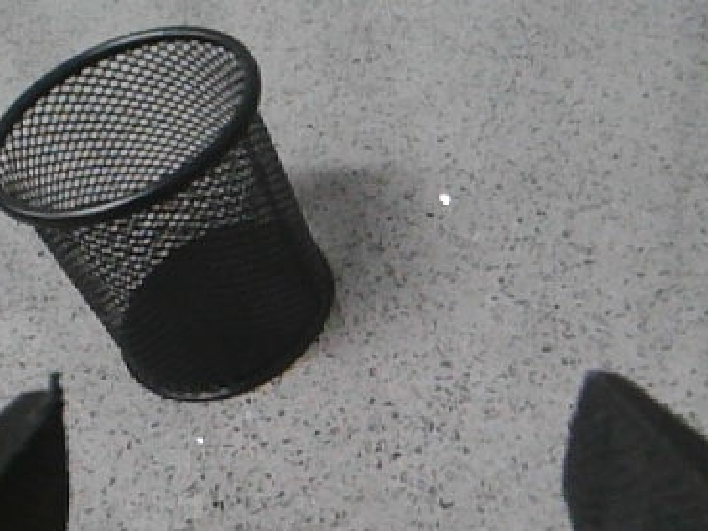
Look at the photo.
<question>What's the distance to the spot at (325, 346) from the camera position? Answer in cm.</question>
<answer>Approximately 32.8 cm.</answer>
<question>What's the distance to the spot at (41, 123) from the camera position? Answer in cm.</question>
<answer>Approximately 30.9 cm.</answer>
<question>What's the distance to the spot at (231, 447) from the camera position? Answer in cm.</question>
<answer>Approximately 31.0 cm.</answer>
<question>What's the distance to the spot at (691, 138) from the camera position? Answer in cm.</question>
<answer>Approximately 35.0 cm.</answer>
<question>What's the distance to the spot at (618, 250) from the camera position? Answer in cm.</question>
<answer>Approximately 32.3 cm.</answer>
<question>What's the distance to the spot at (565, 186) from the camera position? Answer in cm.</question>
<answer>Approximately 35.0 cm.</answer>
